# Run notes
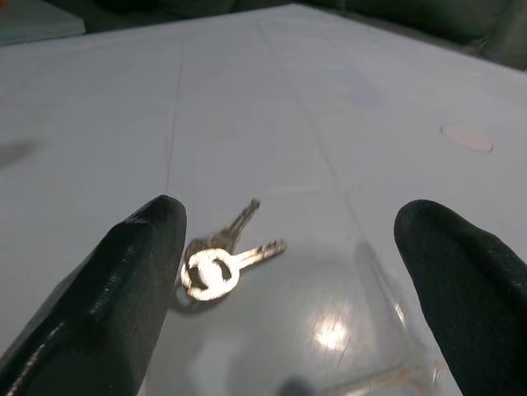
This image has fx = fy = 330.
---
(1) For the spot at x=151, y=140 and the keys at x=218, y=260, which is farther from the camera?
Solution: spot at x=151, y=140
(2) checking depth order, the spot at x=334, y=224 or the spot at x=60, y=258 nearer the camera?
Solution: spot at x=60, y=258
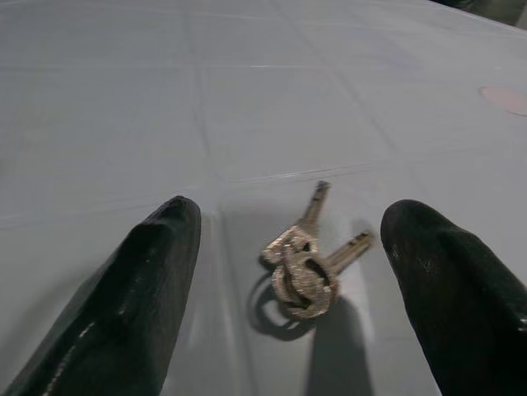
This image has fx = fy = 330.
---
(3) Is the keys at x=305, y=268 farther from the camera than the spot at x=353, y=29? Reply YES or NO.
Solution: NO
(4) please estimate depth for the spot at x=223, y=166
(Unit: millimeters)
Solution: 152
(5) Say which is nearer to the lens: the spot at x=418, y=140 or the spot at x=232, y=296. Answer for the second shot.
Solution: spot at x=232, y=296
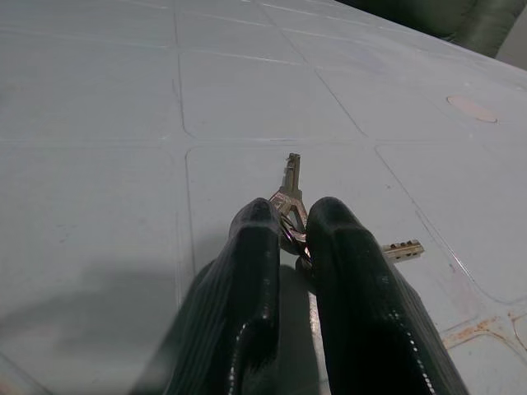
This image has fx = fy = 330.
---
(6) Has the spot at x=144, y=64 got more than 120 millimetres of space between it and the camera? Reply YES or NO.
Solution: YES
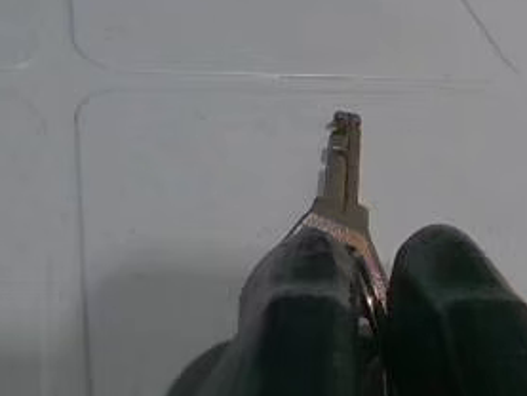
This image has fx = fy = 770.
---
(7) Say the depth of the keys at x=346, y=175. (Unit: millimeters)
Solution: 141
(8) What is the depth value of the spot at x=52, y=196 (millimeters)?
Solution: 119
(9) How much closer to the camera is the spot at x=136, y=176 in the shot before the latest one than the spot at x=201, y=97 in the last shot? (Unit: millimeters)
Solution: 20
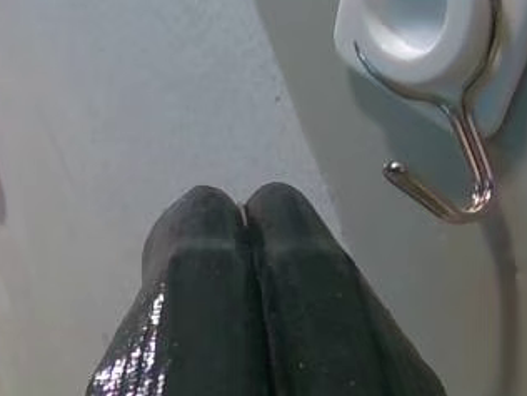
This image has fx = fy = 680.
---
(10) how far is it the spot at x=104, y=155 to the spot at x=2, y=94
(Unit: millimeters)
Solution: 162
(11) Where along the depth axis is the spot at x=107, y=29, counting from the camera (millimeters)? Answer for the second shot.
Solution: 234
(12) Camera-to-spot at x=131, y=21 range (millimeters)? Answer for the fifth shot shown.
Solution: 232
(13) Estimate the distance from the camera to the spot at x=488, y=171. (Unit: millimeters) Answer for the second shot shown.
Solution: 195
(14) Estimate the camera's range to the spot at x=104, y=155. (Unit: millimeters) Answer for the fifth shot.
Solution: 288
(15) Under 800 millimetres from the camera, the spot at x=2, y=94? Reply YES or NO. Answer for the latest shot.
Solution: YES
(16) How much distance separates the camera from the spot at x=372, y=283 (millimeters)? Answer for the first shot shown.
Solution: 162
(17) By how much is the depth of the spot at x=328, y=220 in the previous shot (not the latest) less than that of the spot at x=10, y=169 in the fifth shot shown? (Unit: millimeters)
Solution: 308
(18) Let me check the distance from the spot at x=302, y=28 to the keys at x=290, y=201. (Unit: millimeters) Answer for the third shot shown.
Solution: 319
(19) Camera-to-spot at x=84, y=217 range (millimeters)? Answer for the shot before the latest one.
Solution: 117
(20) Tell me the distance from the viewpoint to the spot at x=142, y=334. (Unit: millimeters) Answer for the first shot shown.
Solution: 69
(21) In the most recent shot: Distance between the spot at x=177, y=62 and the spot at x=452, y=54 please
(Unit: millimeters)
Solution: 117
